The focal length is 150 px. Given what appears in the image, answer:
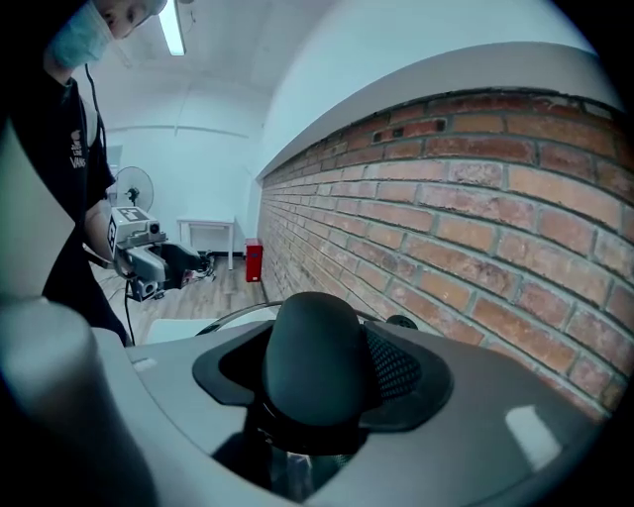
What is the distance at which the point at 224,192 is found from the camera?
2.133m

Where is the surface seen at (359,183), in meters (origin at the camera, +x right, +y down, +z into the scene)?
(0.134, -0.217, 0.451)

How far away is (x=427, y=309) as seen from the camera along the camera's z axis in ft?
0.853

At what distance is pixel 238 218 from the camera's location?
7.713ft

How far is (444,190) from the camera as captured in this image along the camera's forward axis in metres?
0.236

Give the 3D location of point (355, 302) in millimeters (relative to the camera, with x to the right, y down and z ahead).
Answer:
(118, 165, 450)

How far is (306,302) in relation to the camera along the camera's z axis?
9.8cm

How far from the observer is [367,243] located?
0.421m

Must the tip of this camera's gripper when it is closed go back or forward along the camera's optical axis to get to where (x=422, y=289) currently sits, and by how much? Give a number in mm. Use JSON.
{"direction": "forward", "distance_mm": 168}

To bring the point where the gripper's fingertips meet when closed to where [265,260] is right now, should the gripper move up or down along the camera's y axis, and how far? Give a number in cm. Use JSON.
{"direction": "down", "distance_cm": 6.8}

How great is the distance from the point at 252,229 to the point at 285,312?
2647 millimetres

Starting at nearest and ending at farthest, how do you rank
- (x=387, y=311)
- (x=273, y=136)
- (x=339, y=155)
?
(x=387, y=311)
(x=339, y=155)
(x=273, y=136)

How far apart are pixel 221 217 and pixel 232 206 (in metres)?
0.260

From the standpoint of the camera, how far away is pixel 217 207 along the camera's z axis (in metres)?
2.151

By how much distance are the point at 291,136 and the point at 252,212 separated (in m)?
2.010

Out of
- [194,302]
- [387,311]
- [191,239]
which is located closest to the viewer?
[387,311]

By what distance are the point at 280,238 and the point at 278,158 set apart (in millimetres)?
610

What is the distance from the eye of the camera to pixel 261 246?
1.847m

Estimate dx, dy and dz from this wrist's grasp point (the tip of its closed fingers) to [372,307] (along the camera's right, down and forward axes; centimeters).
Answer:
(16.1, 10.6, 28.1)

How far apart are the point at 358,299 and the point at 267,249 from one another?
4.477 ft

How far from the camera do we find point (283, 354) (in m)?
0.065

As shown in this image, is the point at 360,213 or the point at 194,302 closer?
the point at 360,213

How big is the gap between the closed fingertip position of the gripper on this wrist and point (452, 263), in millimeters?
288

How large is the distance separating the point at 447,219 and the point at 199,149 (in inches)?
119.10

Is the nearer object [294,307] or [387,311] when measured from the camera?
[294,307]

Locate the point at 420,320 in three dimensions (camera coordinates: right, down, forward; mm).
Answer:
(223, 151, 269)

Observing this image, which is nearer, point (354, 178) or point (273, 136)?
point (354, 178)
